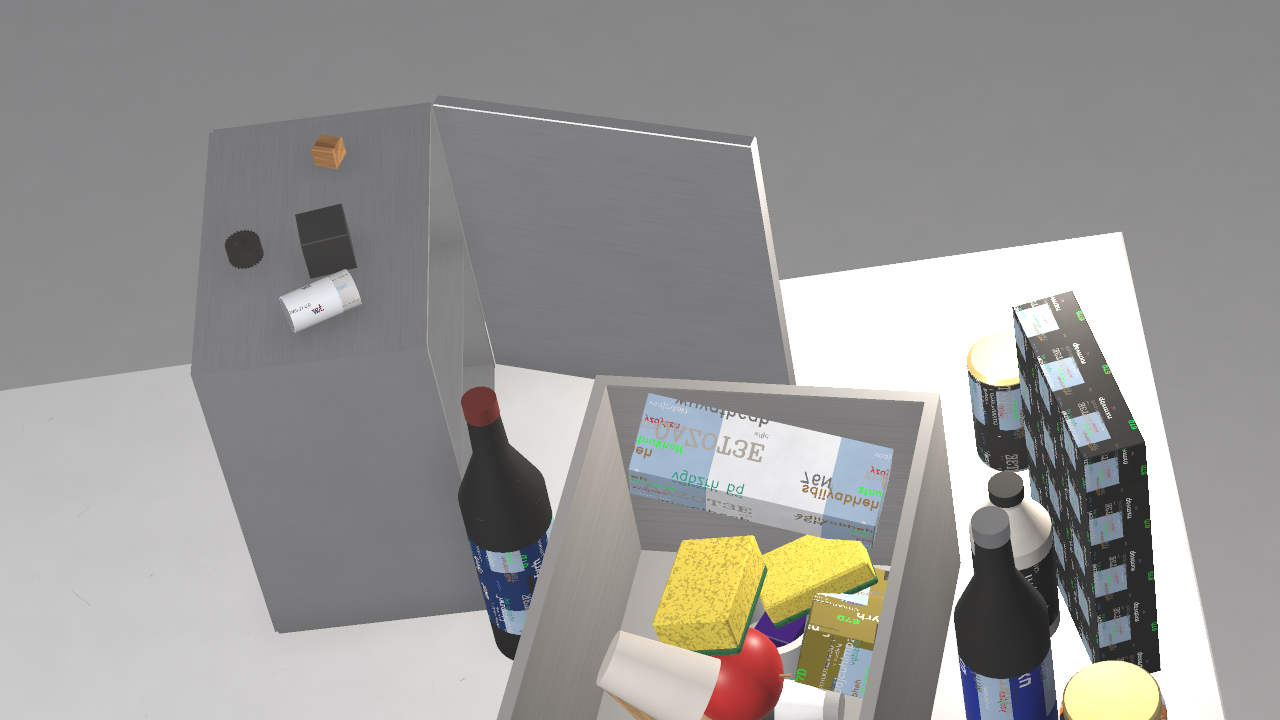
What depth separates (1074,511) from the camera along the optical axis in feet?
10.164

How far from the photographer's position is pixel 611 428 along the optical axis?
3252 mm

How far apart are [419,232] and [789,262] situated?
1708 millimetres

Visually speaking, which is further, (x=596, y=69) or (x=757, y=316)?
(x=596, y=69)

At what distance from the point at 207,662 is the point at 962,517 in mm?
689

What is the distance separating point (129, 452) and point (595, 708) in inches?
23.12

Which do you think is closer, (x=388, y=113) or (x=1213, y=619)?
(x=388, y=113)

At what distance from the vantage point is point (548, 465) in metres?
3.473

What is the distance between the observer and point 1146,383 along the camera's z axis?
3.438 m

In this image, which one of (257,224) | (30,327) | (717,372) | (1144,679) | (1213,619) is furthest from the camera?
(30,327)

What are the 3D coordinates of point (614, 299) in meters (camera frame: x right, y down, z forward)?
(-0.023, -0.056, 3.444)

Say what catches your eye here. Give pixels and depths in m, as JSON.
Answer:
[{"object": "bottle", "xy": [1003, 632], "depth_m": 2.998}, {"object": "cup", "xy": [658, 677], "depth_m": 3.014}]

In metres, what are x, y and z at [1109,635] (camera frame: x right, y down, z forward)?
(0.395, 0.232, 3.154)

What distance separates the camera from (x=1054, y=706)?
10.154ft

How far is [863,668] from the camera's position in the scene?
3.113 metres

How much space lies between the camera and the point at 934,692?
3.215 metres

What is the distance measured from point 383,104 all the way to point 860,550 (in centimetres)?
219.1

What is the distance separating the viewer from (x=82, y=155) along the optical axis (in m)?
5.232
